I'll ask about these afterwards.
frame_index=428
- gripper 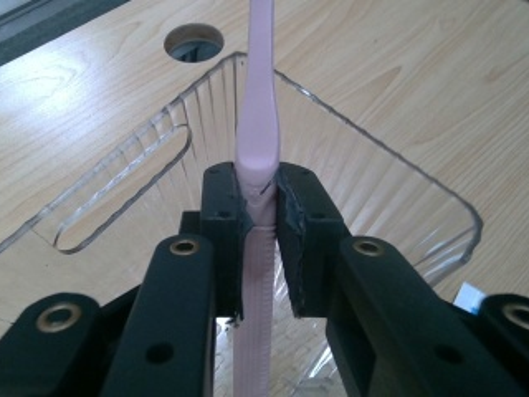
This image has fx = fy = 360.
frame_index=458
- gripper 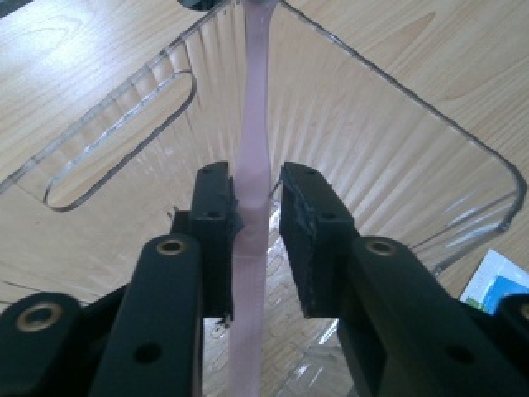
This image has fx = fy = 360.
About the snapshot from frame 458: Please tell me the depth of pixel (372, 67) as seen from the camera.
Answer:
Pixel (372, 67) is at a depth of 23.8 centimeters.
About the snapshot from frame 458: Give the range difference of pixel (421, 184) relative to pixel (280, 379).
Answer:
The front-to-back separation from pixel (280, 379) back to pixel (421, 184) is 4.2 centimeters.
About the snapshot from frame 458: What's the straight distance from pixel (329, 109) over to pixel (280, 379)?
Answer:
The straight-line distance between pixel (329, 109) and pixel (280, 379) is 15.4 centimeters.
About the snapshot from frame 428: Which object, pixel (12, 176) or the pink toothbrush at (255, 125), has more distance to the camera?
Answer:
Comparing the pink toothbrush at (255, 125) and pixel (12, 176), the more distant object is pixel (12, 176).
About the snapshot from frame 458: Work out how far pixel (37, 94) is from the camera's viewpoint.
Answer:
Relative to the camera, pixel (37, 94) sits at a depth of 22.5 centimeters.
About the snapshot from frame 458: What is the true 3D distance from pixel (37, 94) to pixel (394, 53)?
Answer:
Between pixel (37, 94) and pixel (394, 53), the distance is 23.8 centimeters.
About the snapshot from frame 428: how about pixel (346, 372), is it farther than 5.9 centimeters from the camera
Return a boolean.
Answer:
True
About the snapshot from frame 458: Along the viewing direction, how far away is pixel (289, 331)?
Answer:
In camera coordinates, pixel (289, 331) has a depth of 17.3 centimeters.
